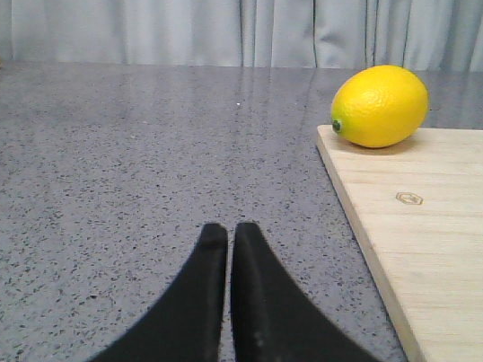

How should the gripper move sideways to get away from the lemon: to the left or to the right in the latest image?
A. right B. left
B
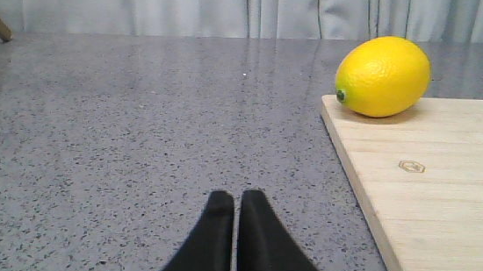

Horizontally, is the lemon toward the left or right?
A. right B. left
A
